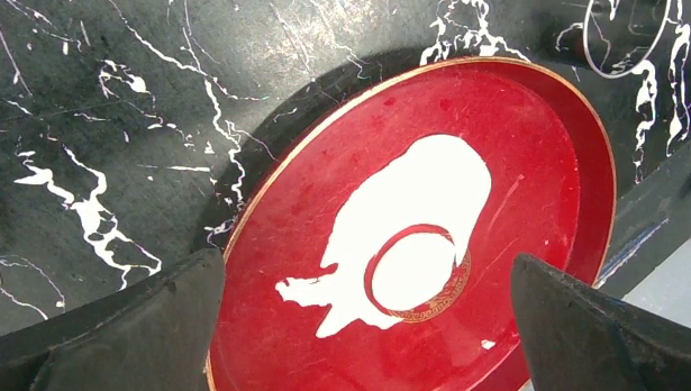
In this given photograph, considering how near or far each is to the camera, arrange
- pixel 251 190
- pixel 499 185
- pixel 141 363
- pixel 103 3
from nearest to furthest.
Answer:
pixel 141 363, pixel 103 3, pixel 251 190, pixel 499 185

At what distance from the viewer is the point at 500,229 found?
33.9 cm

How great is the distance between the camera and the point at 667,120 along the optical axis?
0.380 metres

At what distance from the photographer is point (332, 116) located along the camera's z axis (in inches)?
8.89

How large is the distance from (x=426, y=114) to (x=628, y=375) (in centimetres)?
21.1

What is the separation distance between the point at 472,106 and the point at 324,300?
0.485ft

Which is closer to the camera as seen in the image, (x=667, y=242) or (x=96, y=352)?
(x=96, y=352)

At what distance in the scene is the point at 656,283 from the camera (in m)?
0.480

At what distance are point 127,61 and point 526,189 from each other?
10.12 inches

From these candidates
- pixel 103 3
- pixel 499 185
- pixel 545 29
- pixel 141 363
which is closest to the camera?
pixel 141 363

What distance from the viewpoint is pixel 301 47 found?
235mm

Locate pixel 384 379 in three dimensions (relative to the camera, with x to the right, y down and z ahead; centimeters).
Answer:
(2.9, 13.5, 35.3)

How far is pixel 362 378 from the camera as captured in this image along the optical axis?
1.120 ft

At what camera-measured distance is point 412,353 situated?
0.353 m

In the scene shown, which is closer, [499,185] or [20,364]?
[20,364]

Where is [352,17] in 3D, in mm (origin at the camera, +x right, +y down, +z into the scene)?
(4, -87, 239)

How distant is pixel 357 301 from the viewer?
310 millimetres

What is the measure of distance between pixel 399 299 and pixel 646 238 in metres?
0.273

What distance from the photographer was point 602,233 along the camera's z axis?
0.360m

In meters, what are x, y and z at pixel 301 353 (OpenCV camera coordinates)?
(-0.027, 0.100, 0.308)

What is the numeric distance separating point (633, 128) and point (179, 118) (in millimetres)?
330

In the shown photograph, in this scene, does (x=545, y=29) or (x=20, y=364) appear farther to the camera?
(x=545, y=29)

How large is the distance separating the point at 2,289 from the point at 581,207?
0.367m
